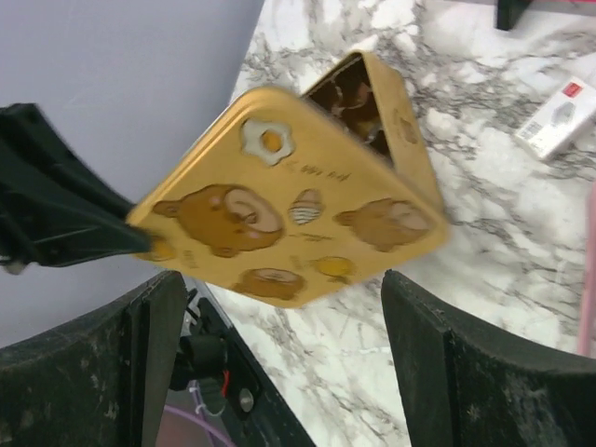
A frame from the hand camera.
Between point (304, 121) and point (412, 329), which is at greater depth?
Point (304, 121)

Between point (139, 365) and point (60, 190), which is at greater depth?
Point (60, 190)

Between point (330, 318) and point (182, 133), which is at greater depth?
Point (182, 133)

